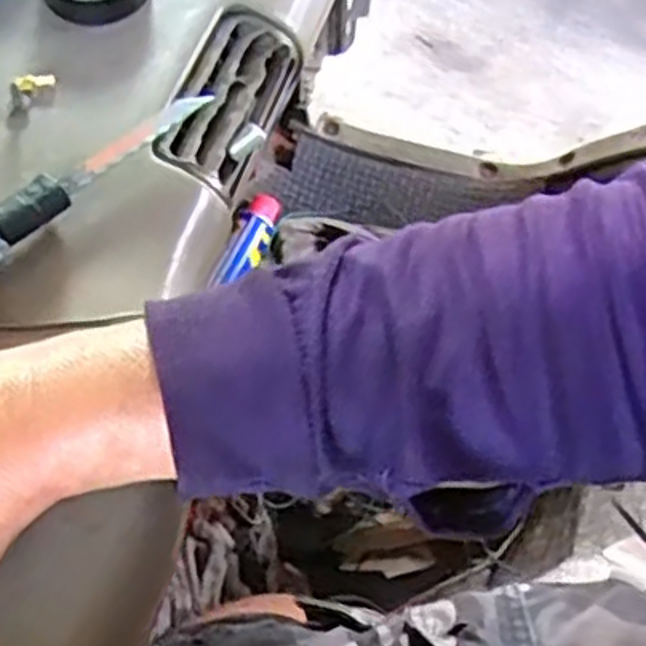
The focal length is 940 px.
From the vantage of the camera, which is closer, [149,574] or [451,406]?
[451,406]

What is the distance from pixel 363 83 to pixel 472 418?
159.0 centimetres

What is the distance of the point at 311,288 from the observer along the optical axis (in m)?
0.31

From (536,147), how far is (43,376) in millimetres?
1749

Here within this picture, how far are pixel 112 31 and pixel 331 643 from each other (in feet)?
1.00

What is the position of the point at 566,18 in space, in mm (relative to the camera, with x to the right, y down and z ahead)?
(502, -631, 1943)

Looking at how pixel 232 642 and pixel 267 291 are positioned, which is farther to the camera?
pixel 232 642

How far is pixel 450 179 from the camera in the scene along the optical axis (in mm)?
1110

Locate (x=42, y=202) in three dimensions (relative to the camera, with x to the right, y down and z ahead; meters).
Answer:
(-0.113, -0.049, 0.366)

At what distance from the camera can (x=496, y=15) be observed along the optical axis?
1914mm

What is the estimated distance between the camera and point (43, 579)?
1.044 ft

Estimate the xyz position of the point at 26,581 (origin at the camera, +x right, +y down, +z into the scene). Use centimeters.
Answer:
(-10.0, 8.7, 31.5)

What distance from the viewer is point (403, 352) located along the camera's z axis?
30.0 centimetres

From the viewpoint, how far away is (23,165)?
0.39 metres

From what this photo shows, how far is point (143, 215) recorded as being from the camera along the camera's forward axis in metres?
0.40

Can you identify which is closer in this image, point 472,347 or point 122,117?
point 472,347

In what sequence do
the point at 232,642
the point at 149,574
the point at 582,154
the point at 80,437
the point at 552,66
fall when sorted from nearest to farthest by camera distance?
the point at 80,437
the point at 149,574
the point at 232,642
the point at 582,154
the point at 552,66

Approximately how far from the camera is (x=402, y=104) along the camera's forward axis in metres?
1.83

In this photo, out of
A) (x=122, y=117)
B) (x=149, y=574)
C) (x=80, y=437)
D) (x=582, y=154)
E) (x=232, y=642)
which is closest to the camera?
(x=80, y=437)

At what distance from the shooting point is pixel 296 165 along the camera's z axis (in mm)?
1073

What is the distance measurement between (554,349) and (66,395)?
0.15 meters

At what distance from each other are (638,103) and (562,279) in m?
1.84

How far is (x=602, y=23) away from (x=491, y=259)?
6.062 ft
